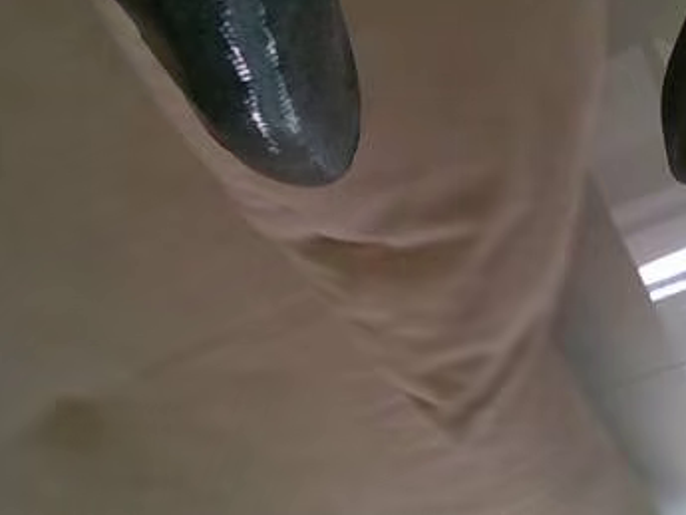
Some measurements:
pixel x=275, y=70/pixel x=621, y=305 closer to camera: pixel x=275, y=70
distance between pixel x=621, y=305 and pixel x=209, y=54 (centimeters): 82.3
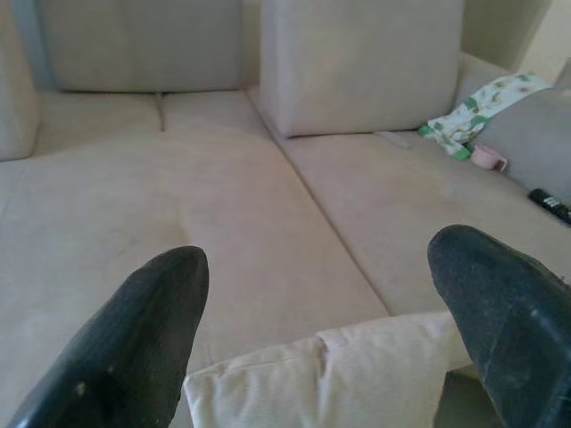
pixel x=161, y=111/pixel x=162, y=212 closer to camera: pixel x=162, y=212
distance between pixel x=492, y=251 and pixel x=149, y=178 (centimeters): 80.2
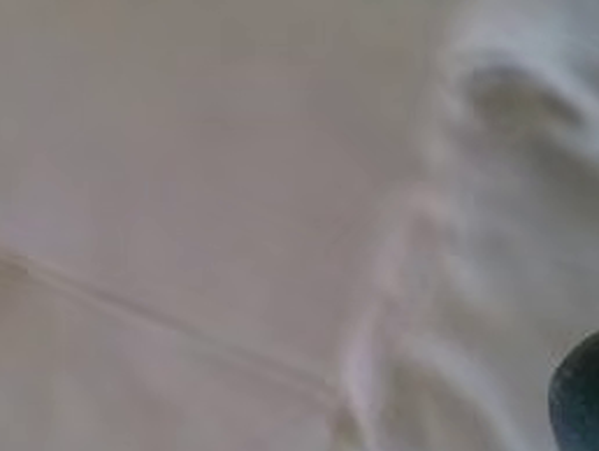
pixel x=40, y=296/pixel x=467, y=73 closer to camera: pixel x=467, y=73
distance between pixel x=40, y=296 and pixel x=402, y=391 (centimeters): 31.9
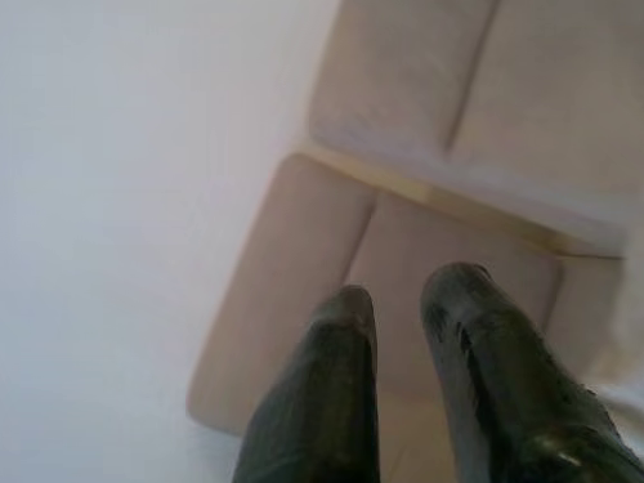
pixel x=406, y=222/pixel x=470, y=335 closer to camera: pixel x=470, y=335
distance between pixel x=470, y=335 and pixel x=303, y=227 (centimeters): 82.6
